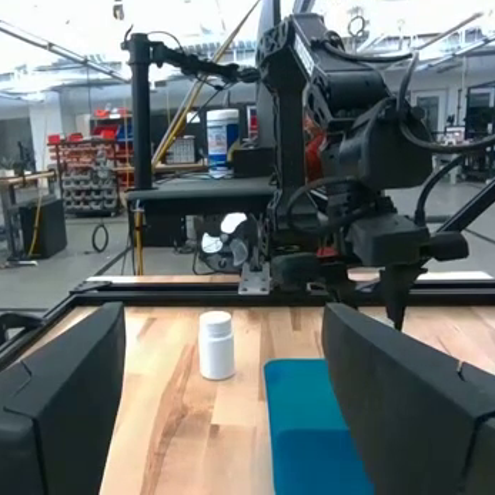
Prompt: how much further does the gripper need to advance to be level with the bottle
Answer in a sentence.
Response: Moving straight along its axis, the tool tip reaches the level of the bottle after 34.0cm.

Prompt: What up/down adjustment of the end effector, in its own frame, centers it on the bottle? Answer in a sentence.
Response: Aligning the fingers with the bottle, as seen in the wrist camera, takes a vertical move of 22.1cm down.

